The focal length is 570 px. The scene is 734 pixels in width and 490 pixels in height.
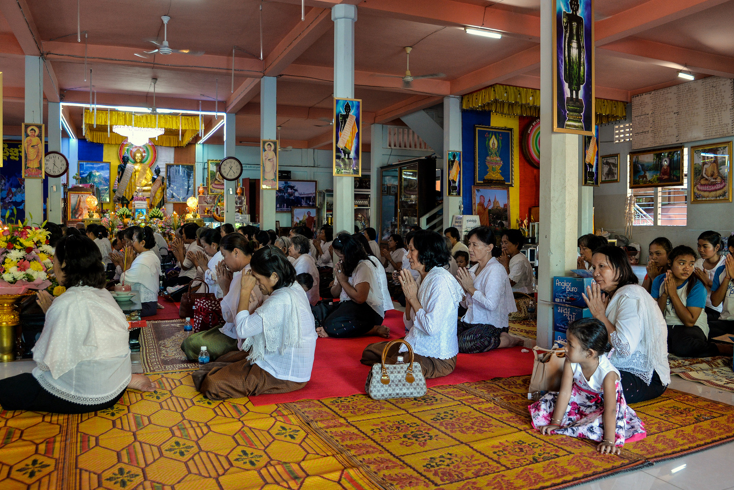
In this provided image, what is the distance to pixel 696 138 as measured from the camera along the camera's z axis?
12.0m

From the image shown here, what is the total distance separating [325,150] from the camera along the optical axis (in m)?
22.4

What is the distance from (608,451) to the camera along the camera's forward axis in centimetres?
291

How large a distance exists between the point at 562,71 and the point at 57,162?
9.76 m

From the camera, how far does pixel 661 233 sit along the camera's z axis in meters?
13.1

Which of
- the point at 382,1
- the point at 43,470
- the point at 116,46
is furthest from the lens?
the point at 116,46

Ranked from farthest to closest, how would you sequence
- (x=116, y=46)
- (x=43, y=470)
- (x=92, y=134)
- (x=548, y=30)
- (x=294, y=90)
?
(x=92, y=134) > (x=294, y=90) > (x=116, y=46) > (x=548, y=30) > (x=43, y=470)

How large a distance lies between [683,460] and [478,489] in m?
1.14

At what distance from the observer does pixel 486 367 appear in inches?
181

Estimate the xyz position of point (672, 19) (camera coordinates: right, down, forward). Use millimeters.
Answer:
(4400, -3245, 8200)

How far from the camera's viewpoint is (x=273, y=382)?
12.3 ft

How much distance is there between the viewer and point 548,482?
259cm

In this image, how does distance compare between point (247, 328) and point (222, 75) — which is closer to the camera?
point (247, 328)

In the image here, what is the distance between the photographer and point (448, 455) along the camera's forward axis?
2.87 metres

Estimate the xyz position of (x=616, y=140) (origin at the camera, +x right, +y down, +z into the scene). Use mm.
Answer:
(6211, -2599, 14247)

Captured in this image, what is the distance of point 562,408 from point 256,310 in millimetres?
1872

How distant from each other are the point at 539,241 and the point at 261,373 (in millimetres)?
2672

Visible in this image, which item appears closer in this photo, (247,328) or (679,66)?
(247,328)

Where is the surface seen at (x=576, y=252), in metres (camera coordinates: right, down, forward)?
(1.76, 0.06, 4.81)

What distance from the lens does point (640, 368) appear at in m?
3.48

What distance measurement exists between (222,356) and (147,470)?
1543mm

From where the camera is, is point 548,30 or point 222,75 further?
point 222,75

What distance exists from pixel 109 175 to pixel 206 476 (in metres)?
18.2
